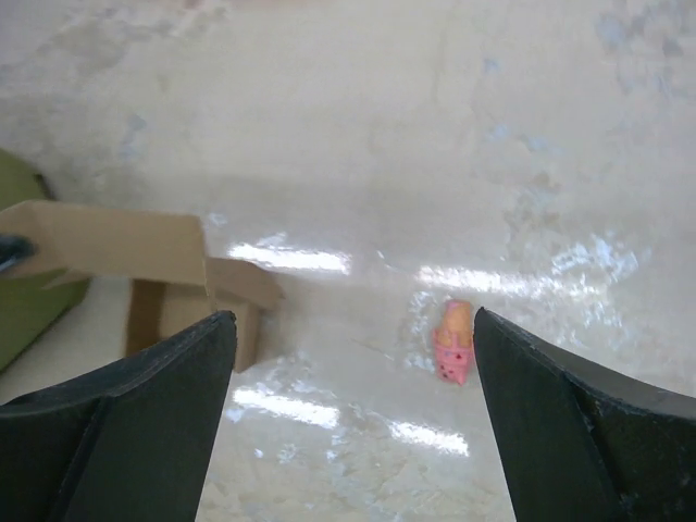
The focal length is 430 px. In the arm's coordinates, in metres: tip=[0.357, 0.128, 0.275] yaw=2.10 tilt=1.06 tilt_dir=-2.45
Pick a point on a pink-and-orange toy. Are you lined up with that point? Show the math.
Pink-and-orange toy: at (452, 339)
Going straight down, the gripper lands at: (431, 329)
Error right in the image ≈ 0.021 m
Error up in the image ≈ -0.009 m
Image right, in the arm's axes = (cos(yaw), sin(yaw)) = (cos(2.10), sin(2.10)) = (-0.505, 0.863)
Image up, in the arm's axes = (-sin(yaw), cos(yaw)) = (-0.863, -0.505)
Move = error right · image right + error up · image up = 0.021 · (-0.505, 0.863) + (-0.009) · (-0.863, -0.505) = (-0.003, 0.023) m
Goal = tip + move = (0.357, 0.128) + (-0.003, 0.023) = (0.354, 0.151) m
Distance to move = √((-0.003)² + 0.023²) = 0.023 m
Lined up (within 0.02 m)? 0.023 ≥ 0.02, so no
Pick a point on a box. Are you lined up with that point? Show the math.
Box: at (63, 233)
Going straight down, the gripper lands at: (431, 329)
Error right in the image ≈ -0.205 m
Error up in the image ≈ 0.056 m
Image right, in the arm's axes = (cos(yaw), sin(yaw)) = (cos(2.10), sin(2.10)) = (-0.505, 0.863)
Image up, in the arm's axes = (-sin(yaw), cos(yaw)) = (-0.863, -0.505)
Move = error right · image right + error up · image up = -0.205 · (-0.505, 0.863) + 0.056 · (-0.863, -0.505) = (0.055, -0.205) m
Goal = tip + move = (0.357, 0.128) + (0.055, -0.205) = (0.412, -0.077) m
Distance to move = √(0.055² + (-0.205)²) = 0.212 m
Lined up (within 0.02 m)? 0.212 ≥ 0.02, so no
